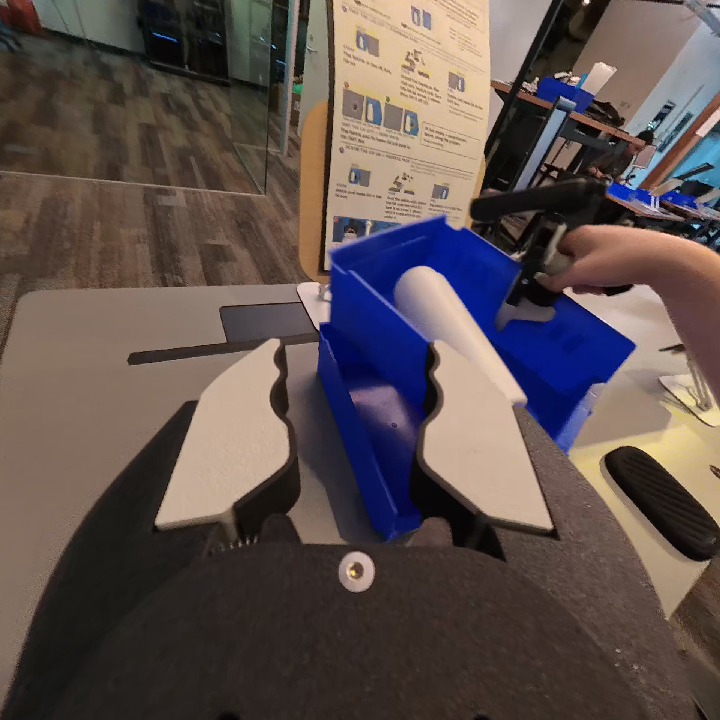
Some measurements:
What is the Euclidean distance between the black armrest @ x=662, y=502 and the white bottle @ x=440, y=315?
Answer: about 21.7 inches
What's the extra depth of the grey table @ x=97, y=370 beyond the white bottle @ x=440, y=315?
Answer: about 3.5 inches
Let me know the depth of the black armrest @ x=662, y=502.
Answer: about 20.3 inches
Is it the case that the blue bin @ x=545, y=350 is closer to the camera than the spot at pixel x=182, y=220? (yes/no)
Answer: yes
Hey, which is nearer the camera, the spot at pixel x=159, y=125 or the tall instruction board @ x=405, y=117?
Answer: the tall instruction board @ x=405, y=117
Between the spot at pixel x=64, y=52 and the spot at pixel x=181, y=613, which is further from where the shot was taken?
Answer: the spot at pixel x=64, y=52
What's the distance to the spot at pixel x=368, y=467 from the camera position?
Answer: about 13.7 inches
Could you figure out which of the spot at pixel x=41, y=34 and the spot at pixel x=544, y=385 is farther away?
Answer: the spot at pixel x=41, y=34
